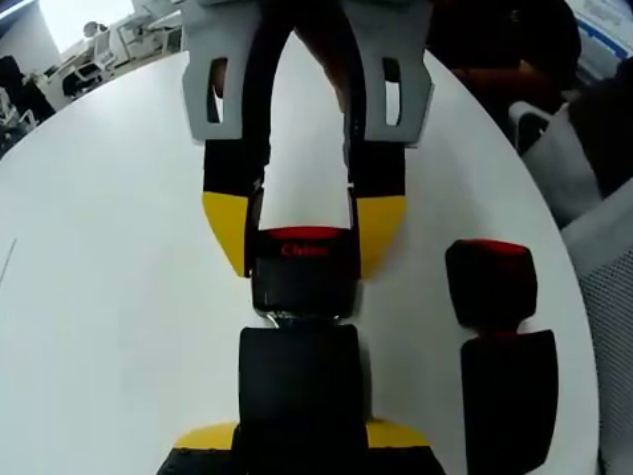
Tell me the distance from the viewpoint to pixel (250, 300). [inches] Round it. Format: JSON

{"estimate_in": 6}

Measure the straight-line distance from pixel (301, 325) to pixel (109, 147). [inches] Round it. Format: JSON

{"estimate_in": 12}

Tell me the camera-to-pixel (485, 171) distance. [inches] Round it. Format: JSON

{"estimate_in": 8}

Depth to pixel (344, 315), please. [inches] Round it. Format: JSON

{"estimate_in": 5}

